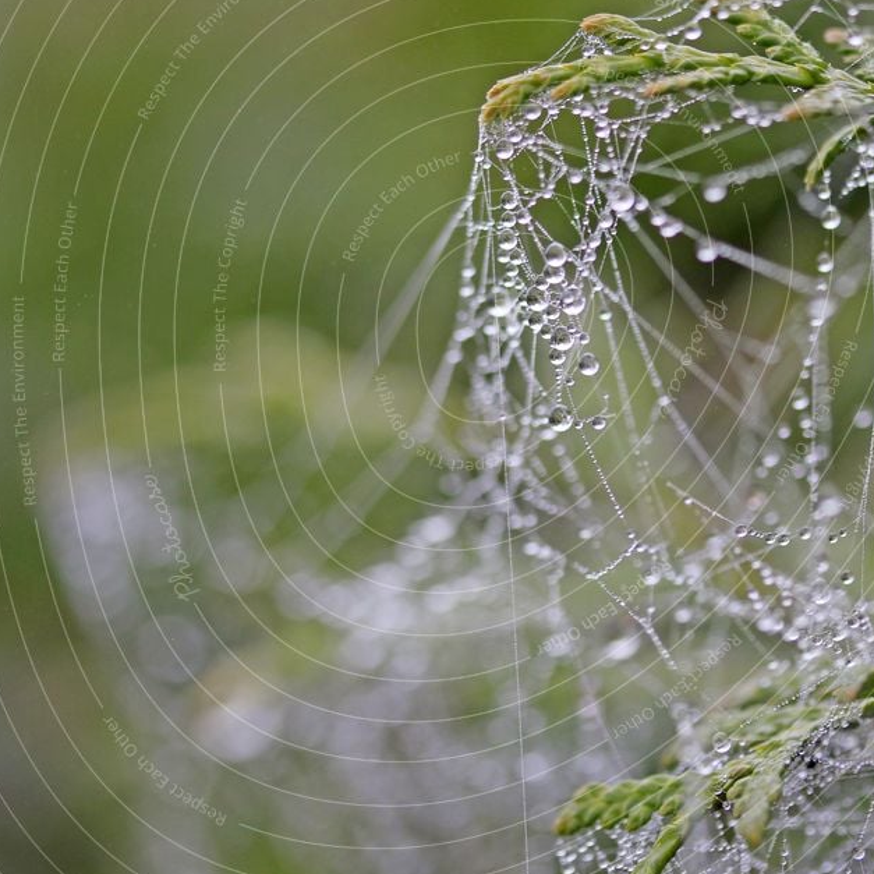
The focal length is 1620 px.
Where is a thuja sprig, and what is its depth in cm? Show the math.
Location: (647, 63)
Edges: (494, 85), (820, 63)
Size in the image = √((820 − 494)² + (85 − 63)²) = 327 px
Actual size ≈ 2.6 cm
Distance = focal length × actual size ÷ size in the image = 1620 × 2.6 ÷ 327 = 12.9 cm
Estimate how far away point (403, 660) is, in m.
0.17
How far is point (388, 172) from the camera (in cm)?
16.6
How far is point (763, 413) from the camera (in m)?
0.16
